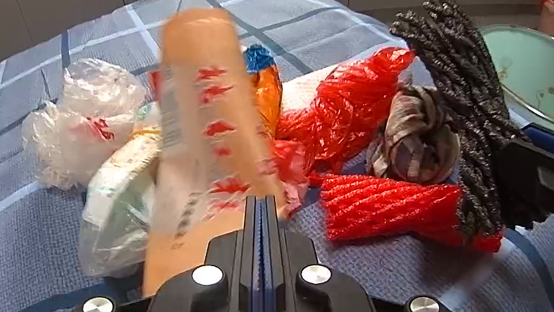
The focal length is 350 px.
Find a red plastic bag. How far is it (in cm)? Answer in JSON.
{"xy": [351, 102], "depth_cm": 22.5}
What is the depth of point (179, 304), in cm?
6.7
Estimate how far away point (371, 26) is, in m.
0.366
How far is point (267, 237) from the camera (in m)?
0.096
